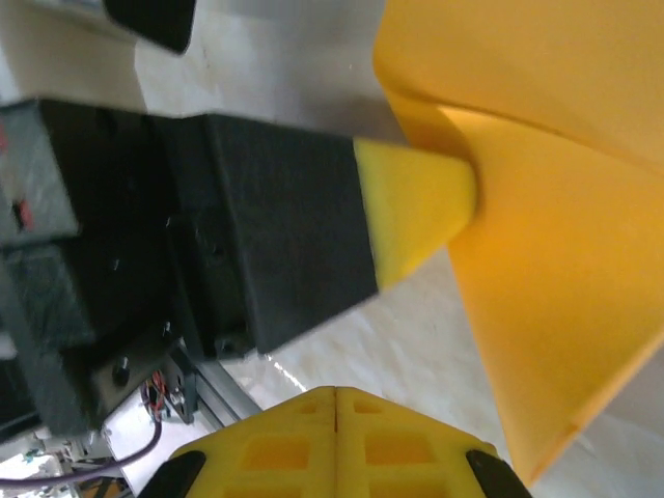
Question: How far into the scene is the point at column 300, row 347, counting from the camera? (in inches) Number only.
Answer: 8.0

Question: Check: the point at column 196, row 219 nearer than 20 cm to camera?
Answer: yes

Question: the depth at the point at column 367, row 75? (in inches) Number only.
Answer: 5.1

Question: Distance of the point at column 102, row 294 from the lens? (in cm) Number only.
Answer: 7.9

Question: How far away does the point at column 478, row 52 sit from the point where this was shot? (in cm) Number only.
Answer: 10.3

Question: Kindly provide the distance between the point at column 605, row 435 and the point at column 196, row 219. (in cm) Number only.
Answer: 11.9

